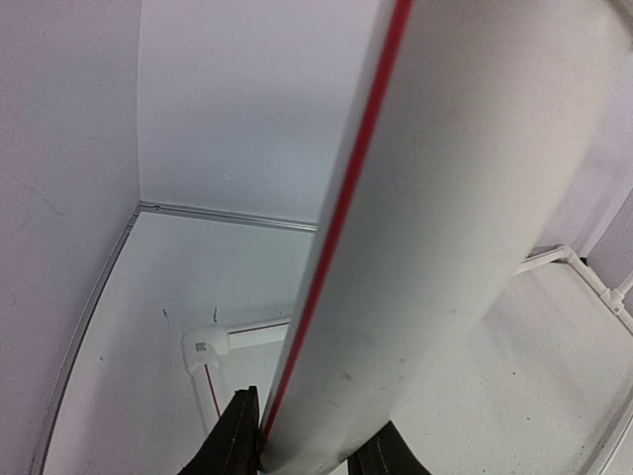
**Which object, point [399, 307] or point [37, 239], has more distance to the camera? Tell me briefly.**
In this photo, of point [399, 307] and point [37, 239], the more distant one is point [37, 239].

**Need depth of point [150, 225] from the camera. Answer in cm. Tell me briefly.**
Point [150, 225] lies at roughly 48.8 cm from the camera.

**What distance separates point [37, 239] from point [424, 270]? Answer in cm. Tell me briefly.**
As the crow flies, point [37, 239] to point [424, 270] is 33.0 cm.

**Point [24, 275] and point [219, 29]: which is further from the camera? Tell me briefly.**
Of point [24, 275] and point [219, 29], the one sitting further away is point [219, 29].

